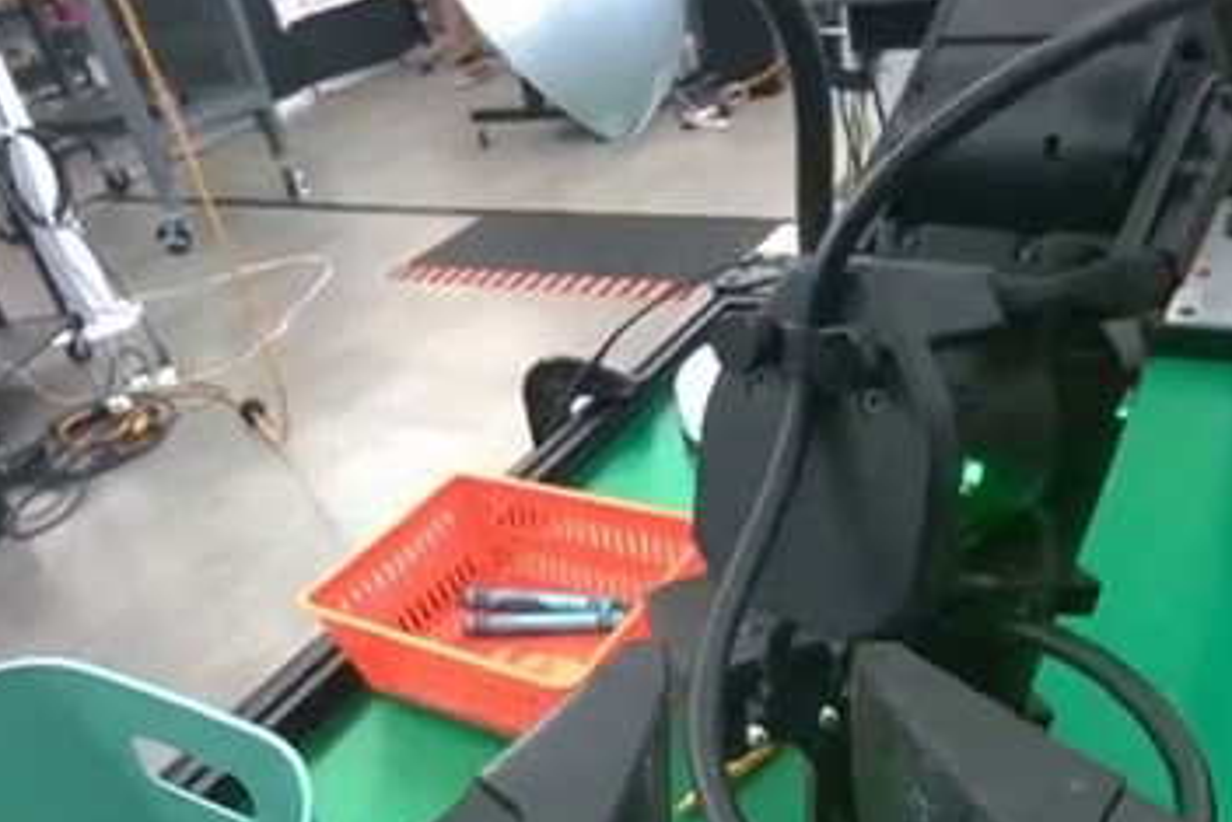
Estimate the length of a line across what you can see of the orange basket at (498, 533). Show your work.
Physical span ≈ 13.3 cm
Opposite edges: (378, 692), (616, 502)
Span in the image = √((616 − 378)² + (692 − 502)²) = 305 px
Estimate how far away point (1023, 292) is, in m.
0.244
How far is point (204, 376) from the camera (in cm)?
308.2
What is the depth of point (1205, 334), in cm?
62.4
